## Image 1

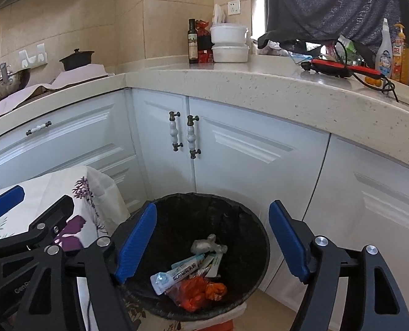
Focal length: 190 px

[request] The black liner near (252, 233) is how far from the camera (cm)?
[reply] 33.8
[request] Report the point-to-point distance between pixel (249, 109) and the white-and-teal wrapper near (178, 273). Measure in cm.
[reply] 35.5
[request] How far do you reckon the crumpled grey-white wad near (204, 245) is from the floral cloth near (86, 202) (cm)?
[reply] 27.1
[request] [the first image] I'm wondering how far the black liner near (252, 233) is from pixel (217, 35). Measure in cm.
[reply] 81.0
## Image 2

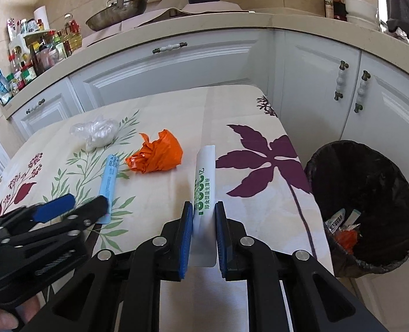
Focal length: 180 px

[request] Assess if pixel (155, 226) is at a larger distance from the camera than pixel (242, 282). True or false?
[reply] True.
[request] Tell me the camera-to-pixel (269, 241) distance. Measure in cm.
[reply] 12.5
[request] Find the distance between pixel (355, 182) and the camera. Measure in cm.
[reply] 30.4
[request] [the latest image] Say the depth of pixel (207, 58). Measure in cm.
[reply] 57.0
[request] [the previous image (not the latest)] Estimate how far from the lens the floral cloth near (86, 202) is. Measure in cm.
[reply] 31.1
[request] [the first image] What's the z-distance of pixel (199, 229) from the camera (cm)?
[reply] 43.2
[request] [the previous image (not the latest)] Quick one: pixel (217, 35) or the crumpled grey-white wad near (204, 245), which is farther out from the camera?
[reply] pixel (217, 35)
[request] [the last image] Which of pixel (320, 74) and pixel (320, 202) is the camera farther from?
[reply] pixel (320, 74)
